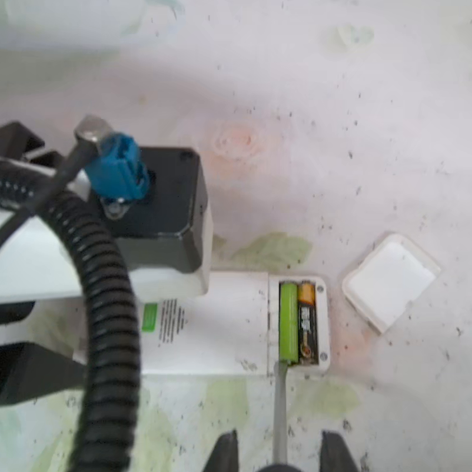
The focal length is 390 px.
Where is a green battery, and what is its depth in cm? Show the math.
Pixel: (287, 290)
Opposite edges: (288, 282), (289, 362)
Span in pixels = sqrt((289 - 288)^2 + (362 - 282)^2) = 80 px
Physical span ≈ 4.2 cm
Depth = focal length * physical span / span in pixels = 390 * 4.2 / 80 = 20.5 cm
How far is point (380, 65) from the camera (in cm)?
33.7
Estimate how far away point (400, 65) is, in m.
0.34
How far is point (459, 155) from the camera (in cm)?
29.0
